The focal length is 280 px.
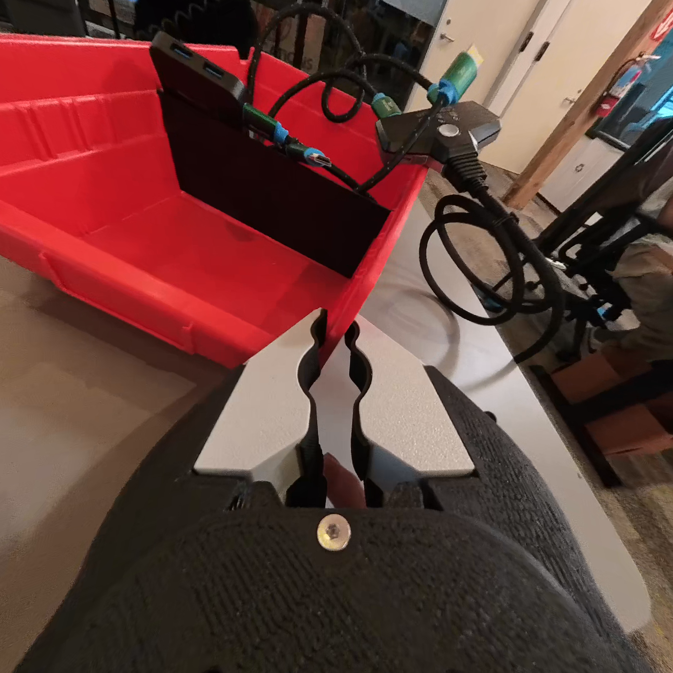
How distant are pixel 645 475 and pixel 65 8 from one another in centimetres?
216.5

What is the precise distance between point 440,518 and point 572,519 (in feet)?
0.69

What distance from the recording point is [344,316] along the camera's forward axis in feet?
0.39

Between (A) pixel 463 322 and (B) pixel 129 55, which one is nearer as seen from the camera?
(B) pixel 129 55

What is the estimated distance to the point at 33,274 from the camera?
0.18 meters

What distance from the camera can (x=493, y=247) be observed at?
7.354 feet

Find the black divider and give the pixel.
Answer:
(262, 204)

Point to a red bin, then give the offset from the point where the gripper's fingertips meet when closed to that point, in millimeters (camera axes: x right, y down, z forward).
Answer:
[109, 182], offset (-165, -99, 52)

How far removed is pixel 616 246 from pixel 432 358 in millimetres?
1688

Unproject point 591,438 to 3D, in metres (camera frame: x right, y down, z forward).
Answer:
(1.092, 0.437, 1.207)

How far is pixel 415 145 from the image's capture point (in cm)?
20.7

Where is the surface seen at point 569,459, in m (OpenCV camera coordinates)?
(0.179, 0.095, 0.217)

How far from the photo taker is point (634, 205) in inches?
51.44

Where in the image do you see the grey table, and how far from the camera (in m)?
(499,382), 0.247 m

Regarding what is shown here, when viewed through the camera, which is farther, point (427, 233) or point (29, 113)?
point (427, 233)

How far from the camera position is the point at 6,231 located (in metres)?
0.12

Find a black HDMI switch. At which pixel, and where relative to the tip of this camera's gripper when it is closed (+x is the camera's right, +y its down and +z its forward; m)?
[440, 127], offset (0.077, -0.139, 0.053)

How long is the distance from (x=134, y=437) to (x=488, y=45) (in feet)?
15.15

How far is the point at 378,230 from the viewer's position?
0.22m

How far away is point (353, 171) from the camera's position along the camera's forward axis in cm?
30.1

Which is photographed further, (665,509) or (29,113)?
(665,509)
